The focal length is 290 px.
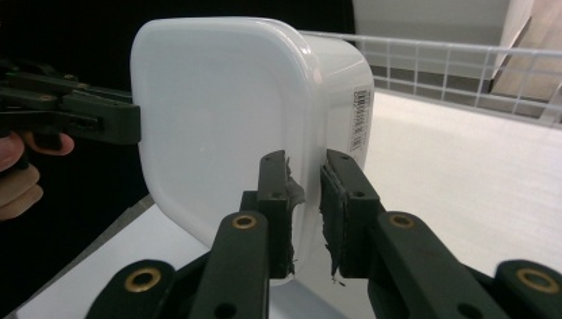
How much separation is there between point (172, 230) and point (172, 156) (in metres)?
0.350

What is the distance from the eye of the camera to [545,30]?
1.738 meters

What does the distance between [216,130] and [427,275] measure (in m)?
0.125

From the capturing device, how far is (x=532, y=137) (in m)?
0.206

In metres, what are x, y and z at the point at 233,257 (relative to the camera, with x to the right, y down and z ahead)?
(-0.009, 0.019, 0.057)

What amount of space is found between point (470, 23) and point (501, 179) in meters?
1.551

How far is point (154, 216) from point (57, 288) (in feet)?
0.577

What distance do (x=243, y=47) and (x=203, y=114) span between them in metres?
0.057

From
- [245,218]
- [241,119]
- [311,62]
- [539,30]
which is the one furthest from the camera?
[539,30]

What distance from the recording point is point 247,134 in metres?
0.135

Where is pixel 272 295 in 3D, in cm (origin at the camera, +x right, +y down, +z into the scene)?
(-1.1, 17.4, 37.4)

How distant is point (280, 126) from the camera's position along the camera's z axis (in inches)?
4.38

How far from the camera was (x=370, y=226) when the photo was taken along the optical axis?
0.242 feet

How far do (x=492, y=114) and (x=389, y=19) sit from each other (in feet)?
5.217

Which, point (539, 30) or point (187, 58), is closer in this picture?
point (187, 58)

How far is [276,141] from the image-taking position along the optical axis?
11.7 cm

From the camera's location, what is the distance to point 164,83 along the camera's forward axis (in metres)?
0.169

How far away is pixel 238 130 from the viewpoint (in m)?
0.140

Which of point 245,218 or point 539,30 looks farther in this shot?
point 539,30

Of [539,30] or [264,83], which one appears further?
[539,30]

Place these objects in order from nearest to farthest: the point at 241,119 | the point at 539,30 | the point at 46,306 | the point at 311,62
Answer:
the point at 311,62
the point at 241,119
the point at 46,306
the point at 539,30

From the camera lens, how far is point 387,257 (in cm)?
6.3

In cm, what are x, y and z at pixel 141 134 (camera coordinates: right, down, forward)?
(-9.3, -1.7, 19.4)
